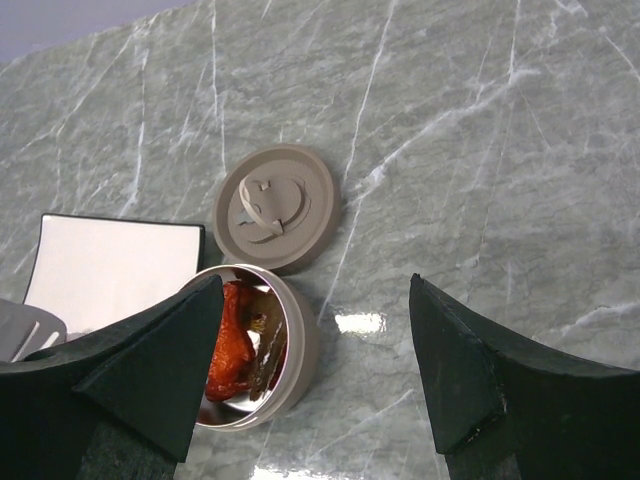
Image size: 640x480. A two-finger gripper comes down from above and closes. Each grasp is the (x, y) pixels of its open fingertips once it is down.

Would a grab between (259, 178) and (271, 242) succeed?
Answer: Yes

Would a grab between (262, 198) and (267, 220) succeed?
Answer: No

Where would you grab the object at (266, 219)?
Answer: [[243, 216], [284, 210]]

